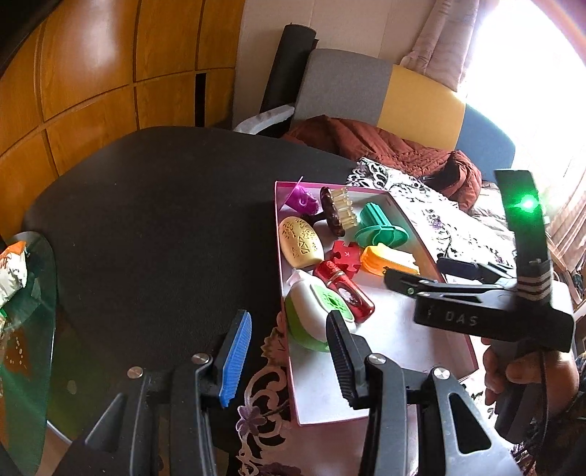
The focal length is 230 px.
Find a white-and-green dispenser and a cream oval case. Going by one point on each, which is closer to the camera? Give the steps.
White-and-green dispenser: at (314, 311), depth ≈ 15.1 cm
Cream oval case: at (300, 241), depth ≈ 23.5 cm
Comparison: 15.1 < 23.5
Answer: white-and-green dispenser
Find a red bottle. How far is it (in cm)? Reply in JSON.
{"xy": [344, 289], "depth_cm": 20.7}
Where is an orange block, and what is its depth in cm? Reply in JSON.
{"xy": [388, 260], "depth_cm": 23.2}
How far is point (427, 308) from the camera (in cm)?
11.9
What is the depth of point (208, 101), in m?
0.921
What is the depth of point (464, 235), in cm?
36.1
